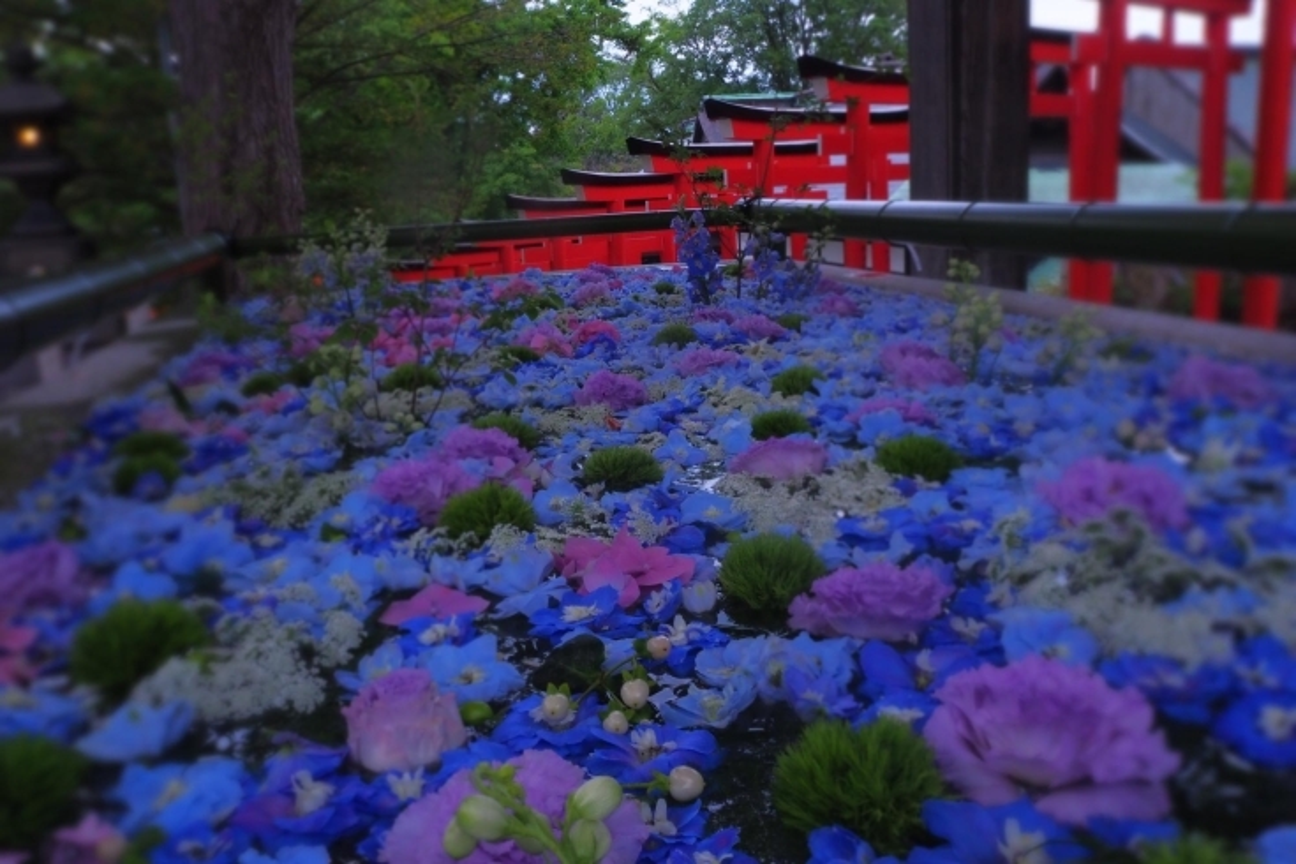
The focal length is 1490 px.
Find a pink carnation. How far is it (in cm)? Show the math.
Position in the image: (1051, 741)
Endpoints: (935, 711), (1173, 773)
Apparent size = sqrt((1173 - 935)^2 + (773 - 711)^2) = 246 px
Real size: about 6.6 cm
Distance = focal length * real size / apparent size = 1490 * 6.6 / 246 = 40.0 cm
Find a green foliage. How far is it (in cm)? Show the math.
Position in the image: (859, 782)
Endpoints: (774, 773), (944, 790)
Apparent size = sqrt((944 - 774)^2 + (790 - 773)^2) = 171 px
Real size: about 5.9 cm
Distance = focal length * real size / apparent size = 1490 * 5.9 / 171 = 51.4 cm
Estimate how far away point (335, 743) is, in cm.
54.1
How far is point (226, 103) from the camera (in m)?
0.48
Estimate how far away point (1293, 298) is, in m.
0.33
